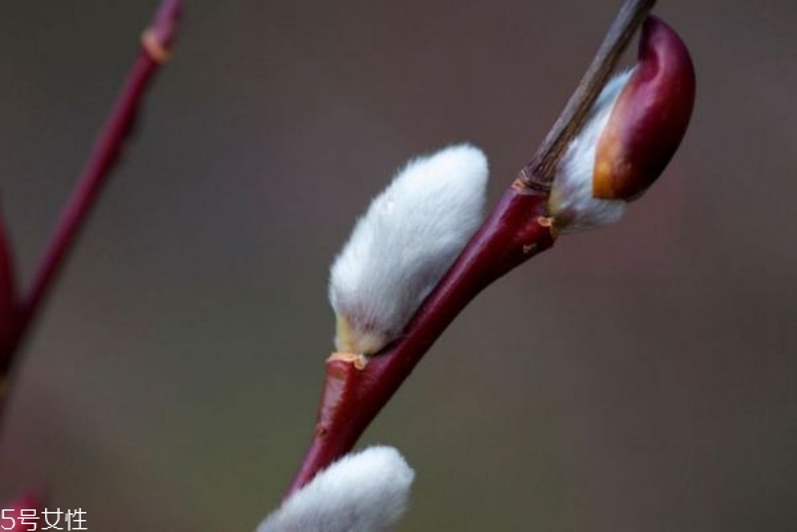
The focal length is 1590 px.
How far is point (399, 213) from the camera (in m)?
0.123
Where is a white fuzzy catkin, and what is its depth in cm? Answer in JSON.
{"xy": [407, 245], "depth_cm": 12.3}
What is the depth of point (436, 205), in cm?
12.3
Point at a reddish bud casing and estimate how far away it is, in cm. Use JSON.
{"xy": [646, 116], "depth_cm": 11.7}
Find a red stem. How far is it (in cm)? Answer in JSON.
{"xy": [425, 327], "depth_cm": 12.5}
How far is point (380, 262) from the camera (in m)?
0.123
